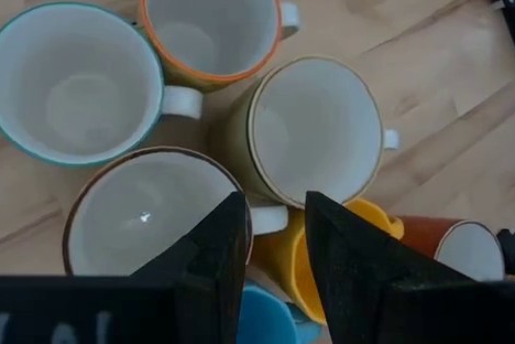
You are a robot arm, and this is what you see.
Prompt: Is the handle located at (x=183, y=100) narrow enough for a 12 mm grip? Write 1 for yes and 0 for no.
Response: 0

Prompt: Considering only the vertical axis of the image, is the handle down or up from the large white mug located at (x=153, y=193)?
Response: up

